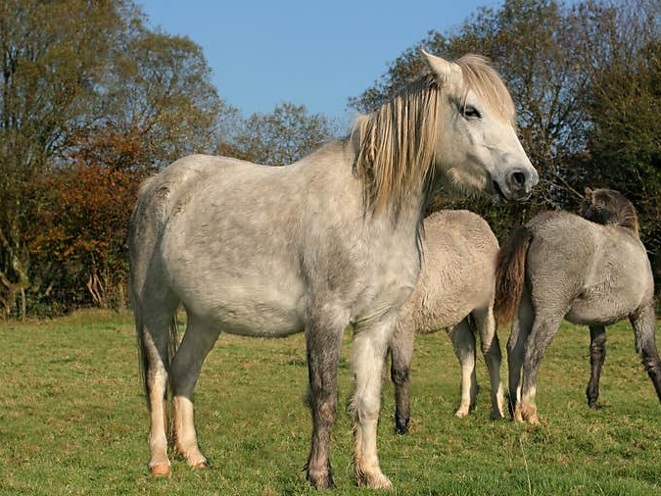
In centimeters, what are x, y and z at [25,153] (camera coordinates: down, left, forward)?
(-303, 978, 2714)

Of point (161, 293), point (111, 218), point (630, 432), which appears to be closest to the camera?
point (161, 293)

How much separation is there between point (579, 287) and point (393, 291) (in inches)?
171

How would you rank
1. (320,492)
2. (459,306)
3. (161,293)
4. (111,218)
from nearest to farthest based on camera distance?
(320,492) → (161,293) → (459,306) → (111,218)

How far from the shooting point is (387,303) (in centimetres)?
511

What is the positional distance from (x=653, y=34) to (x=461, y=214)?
62.2ft

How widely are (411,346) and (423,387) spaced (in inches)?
120

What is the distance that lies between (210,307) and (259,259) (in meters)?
0.55

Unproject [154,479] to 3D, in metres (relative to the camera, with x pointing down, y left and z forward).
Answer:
(1.54, 1.17, 5.55)

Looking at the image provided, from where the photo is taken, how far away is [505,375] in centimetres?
1286

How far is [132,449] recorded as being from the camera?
689 cm

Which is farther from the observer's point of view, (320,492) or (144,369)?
(144,369)

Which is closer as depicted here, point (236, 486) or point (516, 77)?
point (236, 486)

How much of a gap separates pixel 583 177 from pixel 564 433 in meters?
20.8

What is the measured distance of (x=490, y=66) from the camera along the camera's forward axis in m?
5.21

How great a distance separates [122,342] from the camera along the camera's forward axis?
16.9 meters

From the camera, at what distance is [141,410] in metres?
9.31

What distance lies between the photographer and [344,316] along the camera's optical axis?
16.2ft

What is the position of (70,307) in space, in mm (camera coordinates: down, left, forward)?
(1876, 8219, 26525)

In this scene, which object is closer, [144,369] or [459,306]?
[144,369]

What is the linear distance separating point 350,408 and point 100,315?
19277mm

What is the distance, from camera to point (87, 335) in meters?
18.2

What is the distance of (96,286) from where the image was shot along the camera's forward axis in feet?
89.8
